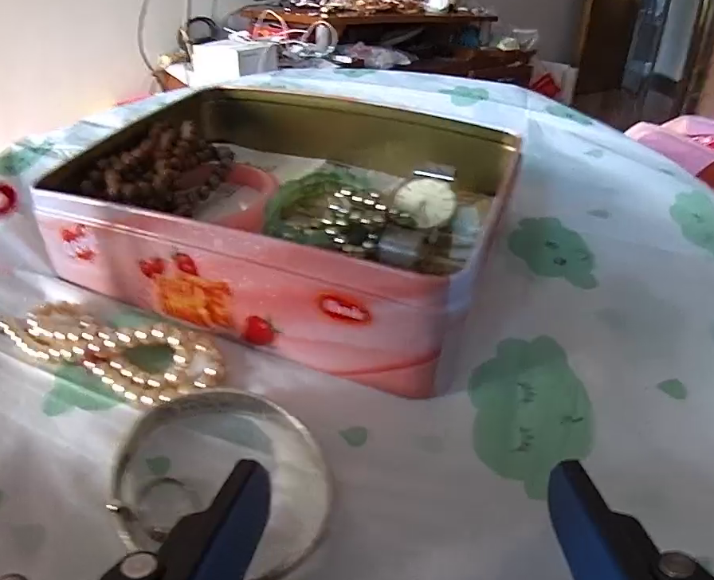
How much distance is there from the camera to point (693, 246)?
0.748 feet

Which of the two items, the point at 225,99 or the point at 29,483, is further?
the point at 225,99

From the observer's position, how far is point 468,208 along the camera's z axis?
0.249m

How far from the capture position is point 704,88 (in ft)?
7.258

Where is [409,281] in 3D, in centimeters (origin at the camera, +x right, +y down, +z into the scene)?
(1.4, -0.2, 13.0)

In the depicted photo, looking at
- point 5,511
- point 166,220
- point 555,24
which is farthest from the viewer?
point 555,24

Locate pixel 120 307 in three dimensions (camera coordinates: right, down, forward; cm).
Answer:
(-9.8, 0.5, 18.5)

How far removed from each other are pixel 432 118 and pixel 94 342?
0.193 meters

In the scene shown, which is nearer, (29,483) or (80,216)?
(29,483)

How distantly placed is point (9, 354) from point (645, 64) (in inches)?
184.27

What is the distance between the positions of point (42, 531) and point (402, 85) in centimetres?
41.8

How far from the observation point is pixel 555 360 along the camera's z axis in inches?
6.54

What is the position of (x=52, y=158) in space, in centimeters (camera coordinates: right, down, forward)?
(-22.2, -10.0, 29.6)

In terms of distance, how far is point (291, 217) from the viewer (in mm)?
222

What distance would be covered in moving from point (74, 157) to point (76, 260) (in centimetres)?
5.5

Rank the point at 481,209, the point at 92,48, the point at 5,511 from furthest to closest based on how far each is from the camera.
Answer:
the point at 92,48 > the point at 481,209 > the point at 5,511

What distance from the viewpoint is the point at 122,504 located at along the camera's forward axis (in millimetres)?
117

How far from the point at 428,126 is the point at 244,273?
0.148 metres

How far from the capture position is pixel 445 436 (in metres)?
0.142

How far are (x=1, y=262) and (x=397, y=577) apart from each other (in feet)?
0.763

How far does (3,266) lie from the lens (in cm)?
20.1

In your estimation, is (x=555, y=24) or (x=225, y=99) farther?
(x=555, y=24)

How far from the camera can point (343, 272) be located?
0.448ft
